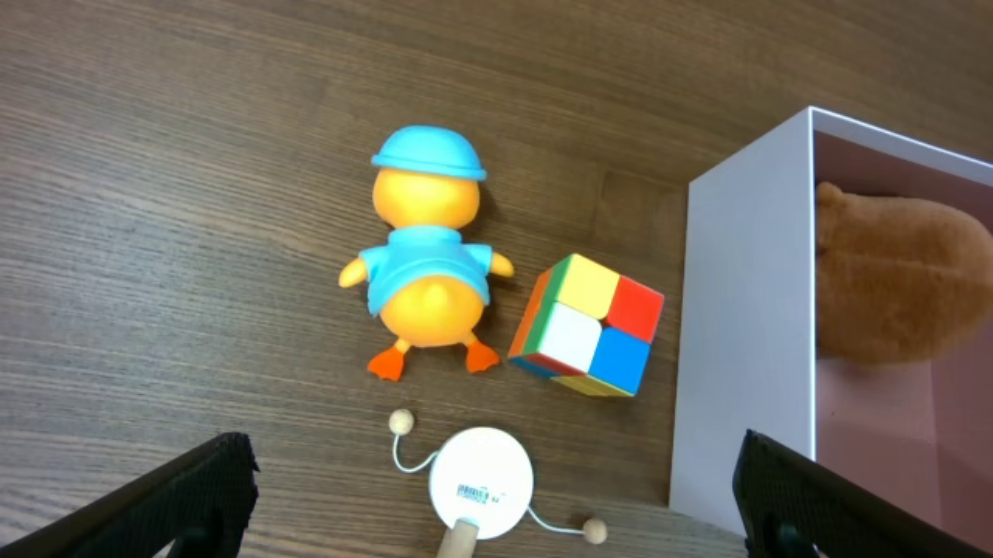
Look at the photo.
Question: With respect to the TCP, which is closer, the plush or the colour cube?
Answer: the colour cube

